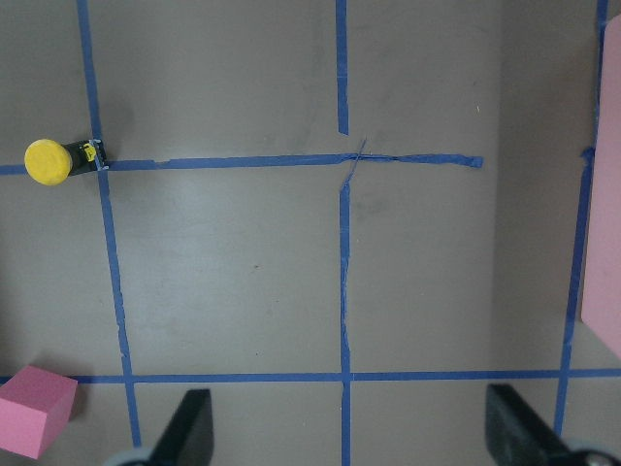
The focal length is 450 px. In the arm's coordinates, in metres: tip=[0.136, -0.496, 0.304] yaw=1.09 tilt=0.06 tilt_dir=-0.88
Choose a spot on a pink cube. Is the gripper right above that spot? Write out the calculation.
Pink cube: pixel (37, 397)
Going straight down, the gripper lands at: (333, 242)
Gap right in the picture ≈ -0.308 m
Gap up in the picture ≈ -0.152 m
Picture right, in the arm's axes = (cos(yaw), sin(yaw)) = (cos(1.09), sin(1.09)) = (0.462, 0.887)
Picture up, in the arm's axes = (-sin(yaw), cos(yaw)) = (-0.887, 0.462)
Move = gap right × picture right + gap up × picture up = -0.308 × (0.462, 0.887) + (-0.152) × (-0.887, 0.462) = (-0.007, -0.343) m
New position = tip + move = (0.136, -0.496) + (-0.007, -0.343) = (0.129, -0.839) m
Length of the move = √((-0.007)² + (-0.343)²) = 0.343 m
Lined up (within 0.02 m)? 0.343 ≥ 0.02, so no
